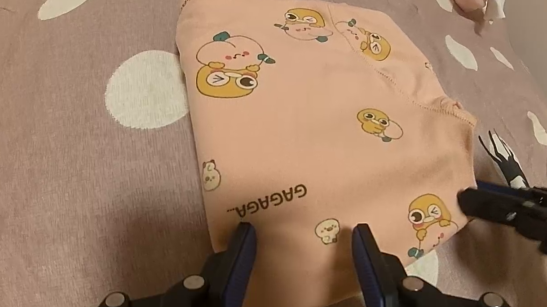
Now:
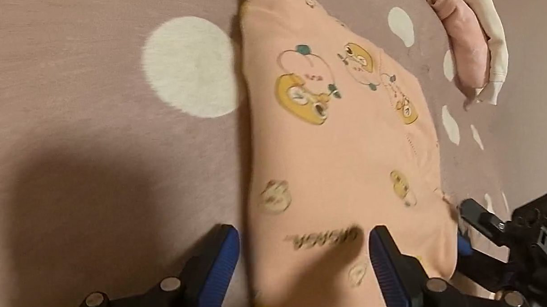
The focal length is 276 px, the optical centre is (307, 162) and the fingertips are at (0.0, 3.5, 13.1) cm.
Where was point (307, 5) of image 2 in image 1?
out of view
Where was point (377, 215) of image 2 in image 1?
[343, 162]
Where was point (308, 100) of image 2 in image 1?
[230, 78]
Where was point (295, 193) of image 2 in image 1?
[224, 168]
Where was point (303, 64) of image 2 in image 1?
[222, 49]
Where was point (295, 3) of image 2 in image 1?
[211, 1]
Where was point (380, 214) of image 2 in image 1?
[347, 160]
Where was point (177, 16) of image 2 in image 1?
[127, 58]
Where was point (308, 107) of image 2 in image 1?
[230, 85]
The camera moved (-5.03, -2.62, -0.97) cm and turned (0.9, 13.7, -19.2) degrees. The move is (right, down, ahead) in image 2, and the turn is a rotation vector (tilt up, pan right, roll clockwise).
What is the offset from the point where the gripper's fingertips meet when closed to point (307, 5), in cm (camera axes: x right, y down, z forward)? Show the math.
Match in image 1: out of view, so can't triangulate
Depth ≈ 16.4 cm
Right of the camera ≈ 0.1 cm
Down from the camera ≈ -10.6 cm
From the fingertips = (right, down, depth) - fingertips = (0.1, -10.6, 16.4) - (0.0, 3.5, 13.1) = (0.1, -14.1, 3.3) cm
If I closed now, would that point be between the fingertips? no
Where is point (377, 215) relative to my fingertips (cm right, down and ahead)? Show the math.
Match in image 1: (343, 162)
Lens distortion: small
Corrected for the turn = (343, 162) rotated by (-0.9, -13.7, 19.2) degrees = (275, 167)
Disparity in x = 275 - 377 = -102 px
Pixels from centre = 275 - 307 = -32 px
Depth = (focal length · move right - pixels from centre · move ahead) / disparity = (276 · (-5.03) - (-32) · (-0.97)) / (-102) = (-1388.28 - 31.04) / (-102) = -1419.32 / (-102) = 13.9 cm
Right of the camera ≈ 3.7 cm
Down from the camera ≈ 2.7 cm
From the fingertips = (right, down, depth) - fingertips = (3.7, 2.7, 13.9) - (0.0, 3.5, 13.1) = (3.7, -0.8, 0.8) cm
If I closed now, would that point be between the fingertips? maybe
